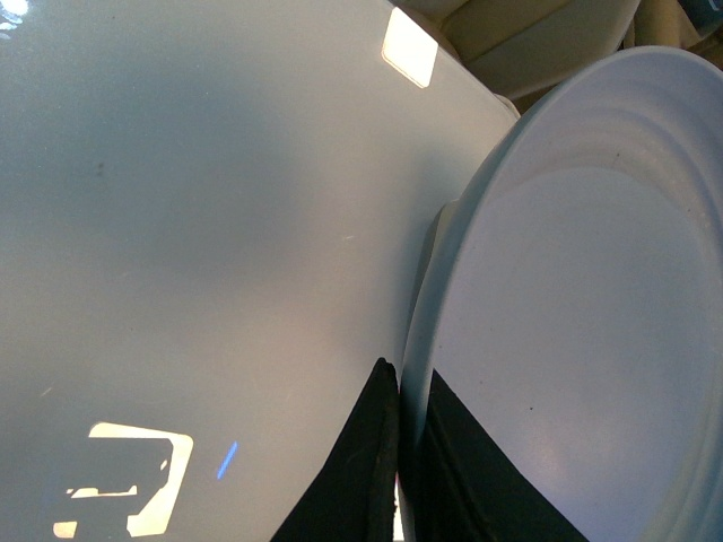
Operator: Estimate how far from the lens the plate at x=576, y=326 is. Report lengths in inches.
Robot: 5.5 in, roughly.
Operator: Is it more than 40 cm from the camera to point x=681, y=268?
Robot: No.
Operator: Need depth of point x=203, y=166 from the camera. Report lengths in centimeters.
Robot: Point x=203, y=166 sits about 39.8 cm away.
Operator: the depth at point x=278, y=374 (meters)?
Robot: Point x=278, y=374 sits about 0.415 m away.
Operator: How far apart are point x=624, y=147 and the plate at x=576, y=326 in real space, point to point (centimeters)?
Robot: Straight line: 6.0 cm.
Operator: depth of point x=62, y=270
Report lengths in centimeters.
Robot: That's 32.4 cm.
